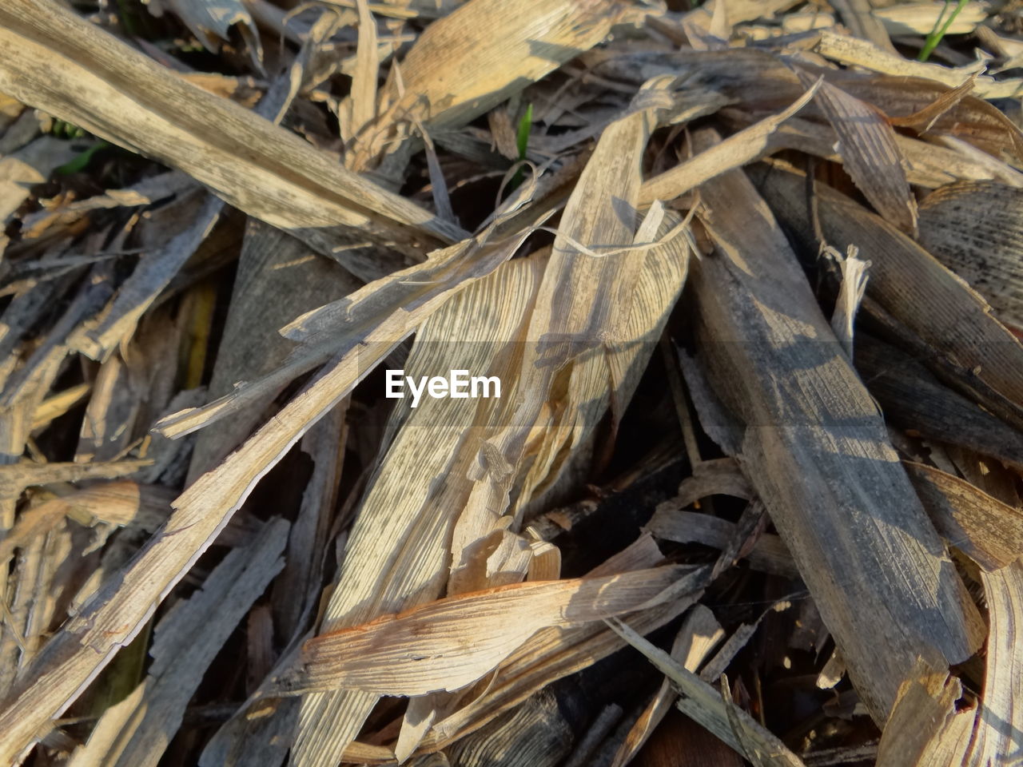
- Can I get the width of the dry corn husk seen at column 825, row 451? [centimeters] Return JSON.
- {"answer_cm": 3.7}
